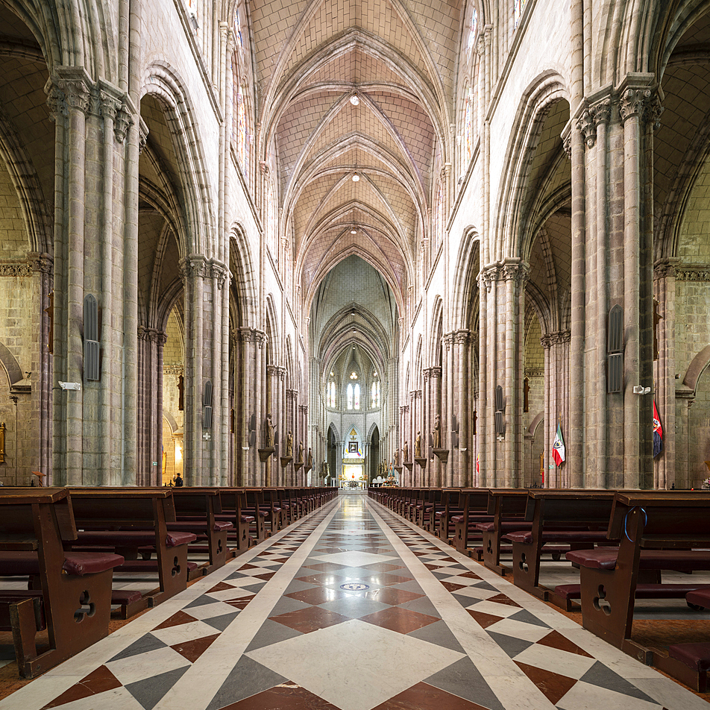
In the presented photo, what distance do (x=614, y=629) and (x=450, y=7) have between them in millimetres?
19979

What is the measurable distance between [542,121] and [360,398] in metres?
52.2

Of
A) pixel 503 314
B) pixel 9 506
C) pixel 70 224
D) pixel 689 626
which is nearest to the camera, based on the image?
pixel 9 506

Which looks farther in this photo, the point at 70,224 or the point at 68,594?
the point at 70,224

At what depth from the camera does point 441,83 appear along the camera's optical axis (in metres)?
20.1

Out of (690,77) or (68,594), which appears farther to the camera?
(690,77)

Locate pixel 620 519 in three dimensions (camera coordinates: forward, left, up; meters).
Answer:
(3.28, -1.51, -0.94)

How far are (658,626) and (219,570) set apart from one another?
13.7 ft

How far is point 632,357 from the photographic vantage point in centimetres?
739

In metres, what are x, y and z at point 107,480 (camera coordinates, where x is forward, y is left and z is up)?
(7.22, 3.11, -1.58)

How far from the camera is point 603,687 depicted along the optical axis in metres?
2.75

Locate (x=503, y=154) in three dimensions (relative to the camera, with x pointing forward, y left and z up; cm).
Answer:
(1371, -353, 479)

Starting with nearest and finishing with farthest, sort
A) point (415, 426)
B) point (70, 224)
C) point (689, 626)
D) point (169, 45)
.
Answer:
point (689, 626)
point (70, 224)
point (169, 45)
point (415, 426)

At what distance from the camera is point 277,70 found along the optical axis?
65.9 ft

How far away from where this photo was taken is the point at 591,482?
7.59m

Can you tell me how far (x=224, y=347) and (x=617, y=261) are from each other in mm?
9288

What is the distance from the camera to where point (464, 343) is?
2037cm

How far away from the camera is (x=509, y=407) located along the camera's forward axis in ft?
44.2

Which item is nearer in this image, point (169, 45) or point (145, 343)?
point (169, 45)

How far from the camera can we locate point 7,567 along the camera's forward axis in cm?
326

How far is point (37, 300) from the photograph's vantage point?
14.3 metres

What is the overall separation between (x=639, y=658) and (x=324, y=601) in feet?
7.60

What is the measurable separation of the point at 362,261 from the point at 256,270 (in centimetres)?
2785
